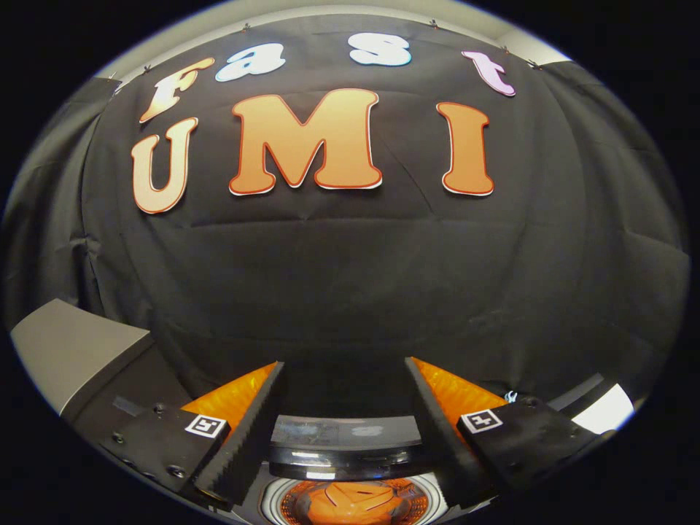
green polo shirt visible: N
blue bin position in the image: not found
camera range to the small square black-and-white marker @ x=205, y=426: 5.6 cm
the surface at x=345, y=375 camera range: 69.5 cm
